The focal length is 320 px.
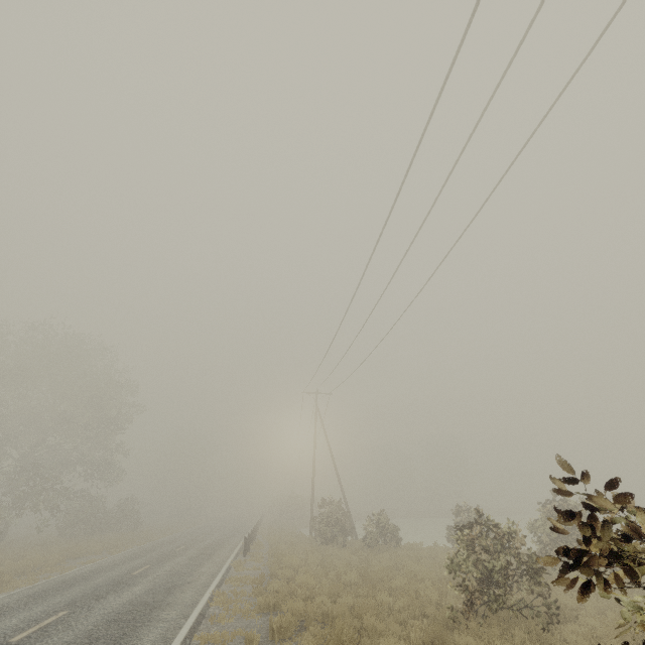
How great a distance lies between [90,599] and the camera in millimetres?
10250

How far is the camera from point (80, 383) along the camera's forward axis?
30656 mm

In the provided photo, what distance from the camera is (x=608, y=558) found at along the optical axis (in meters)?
2.11

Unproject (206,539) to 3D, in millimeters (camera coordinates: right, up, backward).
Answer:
(-9131, -17036, -25297)

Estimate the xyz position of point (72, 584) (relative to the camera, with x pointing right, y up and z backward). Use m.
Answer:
(-9.66, -10.09, -12.45)

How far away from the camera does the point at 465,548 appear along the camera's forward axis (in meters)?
8.62

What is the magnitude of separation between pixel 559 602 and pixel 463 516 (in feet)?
30.1

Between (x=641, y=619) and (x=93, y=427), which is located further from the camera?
(x=93, y=427)

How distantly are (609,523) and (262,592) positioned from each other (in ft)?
41.7

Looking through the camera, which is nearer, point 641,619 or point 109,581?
point 641,619

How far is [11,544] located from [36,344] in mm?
17018

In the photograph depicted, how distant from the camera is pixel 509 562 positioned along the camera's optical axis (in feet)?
25.6

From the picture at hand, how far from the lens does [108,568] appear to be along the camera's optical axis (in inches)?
596

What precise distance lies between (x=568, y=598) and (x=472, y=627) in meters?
4.37

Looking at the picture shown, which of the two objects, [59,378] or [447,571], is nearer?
[447,571]

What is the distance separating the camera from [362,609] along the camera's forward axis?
821cm

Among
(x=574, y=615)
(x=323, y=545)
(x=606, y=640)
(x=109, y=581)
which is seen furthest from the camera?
(x=323, y=545)

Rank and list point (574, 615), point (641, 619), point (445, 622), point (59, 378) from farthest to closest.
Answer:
point (59, 378) → point (574, 615) → point (445, 622) → point (641, 619)

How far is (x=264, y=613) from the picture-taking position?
9.51 metres

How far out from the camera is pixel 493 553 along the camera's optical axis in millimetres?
8602

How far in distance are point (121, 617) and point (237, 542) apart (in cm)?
1744
